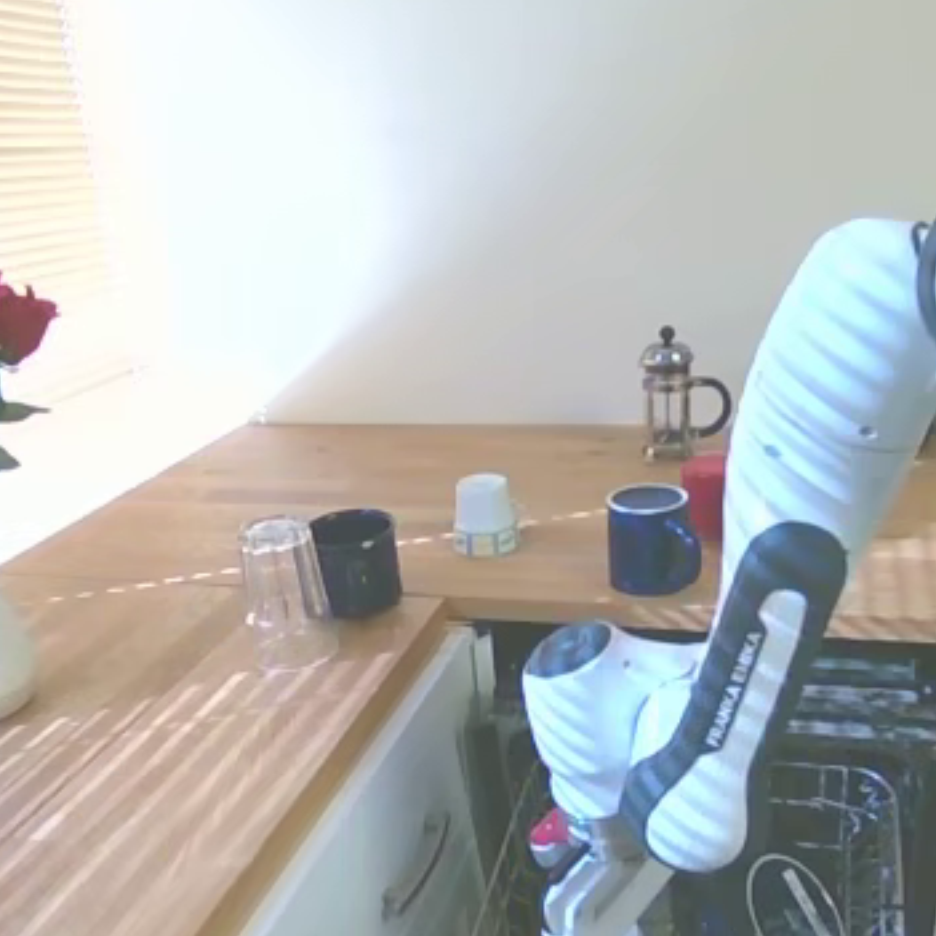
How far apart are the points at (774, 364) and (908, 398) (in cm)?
7.4
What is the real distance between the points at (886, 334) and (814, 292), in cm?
4.5
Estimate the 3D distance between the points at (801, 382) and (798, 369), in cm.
0.7
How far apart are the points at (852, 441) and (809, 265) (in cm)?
10.0
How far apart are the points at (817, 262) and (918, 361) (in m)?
0.076
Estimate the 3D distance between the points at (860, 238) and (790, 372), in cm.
7.8
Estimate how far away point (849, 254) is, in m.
0.562
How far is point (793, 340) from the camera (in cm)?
58.4
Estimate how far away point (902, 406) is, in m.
0.580
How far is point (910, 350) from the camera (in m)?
0.563
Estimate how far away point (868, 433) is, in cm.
58.4
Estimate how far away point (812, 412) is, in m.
0.586
